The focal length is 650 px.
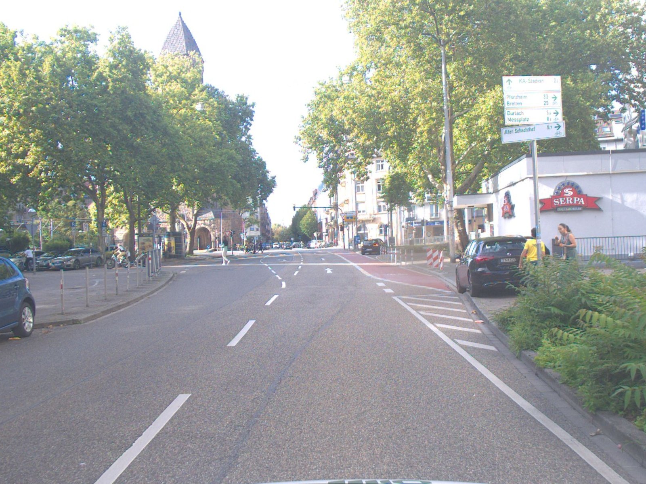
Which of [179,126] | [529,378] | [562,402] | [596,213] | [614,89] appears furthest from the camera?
[179,126]

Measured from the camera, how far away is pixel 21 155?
4698 centimetres

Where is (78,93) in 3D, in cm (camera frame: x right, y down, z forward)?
(-1742, -1013, 4715)

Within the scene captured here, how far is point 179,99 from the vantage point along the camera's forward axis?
60086 mm

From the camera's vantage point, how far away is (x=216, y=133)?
71170 mm

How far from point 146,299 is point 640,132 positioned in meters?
41.4

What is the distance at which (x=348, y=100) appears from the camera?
34.3 metres

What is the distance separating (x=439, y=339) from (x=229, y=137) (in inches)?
2704

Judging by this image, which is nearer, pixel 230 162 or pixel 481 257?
pixel 481 257

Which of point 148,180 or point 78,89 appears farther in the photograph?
point 148,180

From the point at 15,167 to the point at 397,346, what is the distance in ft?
135

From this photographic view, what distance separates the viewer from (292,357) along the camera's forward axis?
336 inches

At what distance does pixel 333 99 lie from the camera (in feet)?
134

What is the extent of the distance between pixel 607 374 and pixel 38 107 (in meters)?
43.8

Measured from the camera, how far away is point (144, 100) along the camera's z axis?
4875 cm

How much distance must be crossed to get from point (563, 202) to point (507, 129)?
683 inches

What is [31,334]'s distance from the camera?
11678 millimetres

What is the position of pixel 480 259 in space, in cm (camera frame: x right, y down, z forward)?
(374, 40, 1542)

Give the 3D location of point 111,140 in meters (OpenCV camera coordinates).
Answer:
(-15.10, -6.90, 47.13)

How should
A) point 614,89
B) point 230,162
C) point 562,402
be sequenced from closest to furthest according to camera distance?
point 562,402, point 614,89, point 230,162

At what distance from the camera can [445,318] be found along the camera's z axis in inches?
490

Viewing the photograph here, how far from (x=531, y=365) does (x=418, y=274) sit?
19895mm

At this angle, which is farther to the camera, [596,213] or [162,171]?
[162,171]
